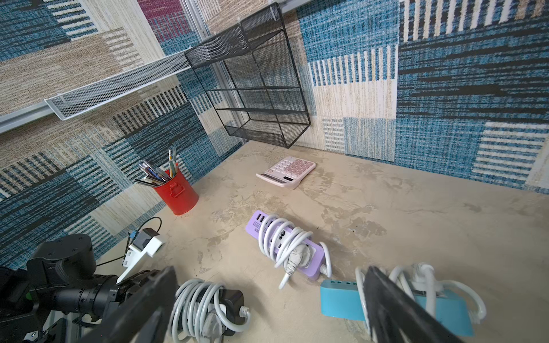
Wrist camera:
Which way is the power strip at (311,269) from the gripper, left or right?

Easy: right.

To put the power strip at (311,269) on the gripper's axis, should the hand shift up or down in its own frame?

It's down.

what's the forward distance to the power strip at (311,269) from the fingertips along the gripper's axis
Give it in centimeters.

15.3 cm along the approach axis.

